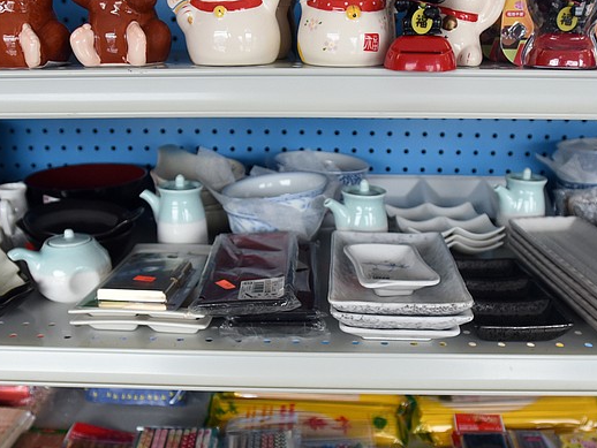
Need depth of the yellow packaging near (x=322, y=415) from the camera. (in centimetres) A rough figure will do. 81 centimeters.
